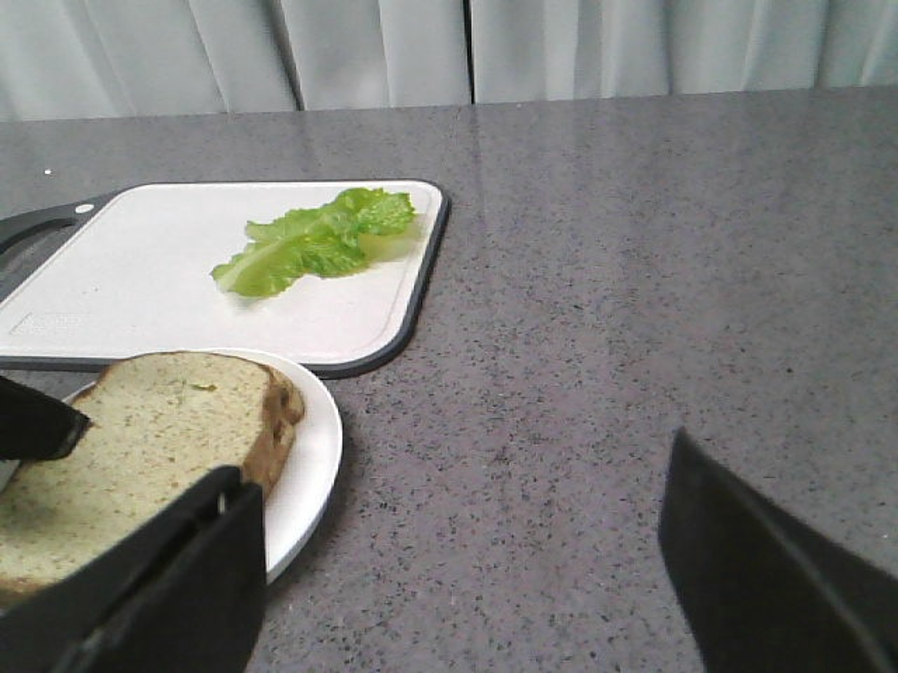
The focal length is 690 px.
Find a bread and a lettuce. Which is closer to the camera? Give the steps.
Bread: pixel (173, 417), depth ≈ 34.4 cm
Lettuce: pixel (316, 241), depth ≈ 50.4 cm
Comparison: 34.4 < 50.4
Answer: bread
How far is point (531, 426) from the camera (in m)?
0.368
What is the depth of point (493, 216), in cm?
54.9
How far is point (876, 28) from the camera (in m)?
0.645
